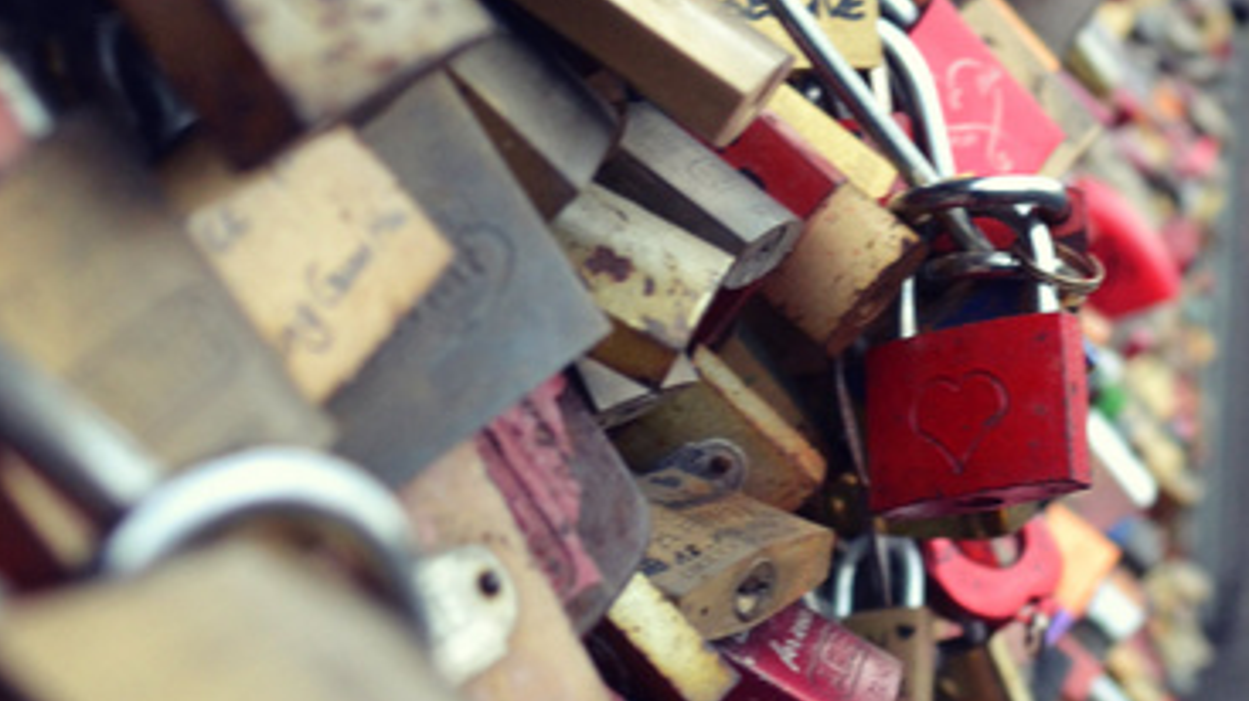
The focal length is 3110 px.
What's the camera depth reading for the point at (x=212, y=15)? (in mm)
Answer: about 332 mm
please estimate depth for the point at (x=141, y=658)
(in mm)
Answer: about 274 mm
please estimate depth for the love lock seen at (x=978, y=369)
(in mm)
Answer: about 507 mm
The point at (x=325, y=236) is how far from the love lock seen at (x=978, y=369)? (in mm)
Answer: about 167 mm
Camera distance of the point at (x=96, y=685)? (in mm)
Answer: about 271 mm
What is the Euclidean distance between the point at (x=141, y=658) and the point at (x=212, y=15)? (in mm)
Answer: about 82 mm
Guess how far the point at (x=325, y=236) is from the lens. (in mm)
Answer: about 367 mm
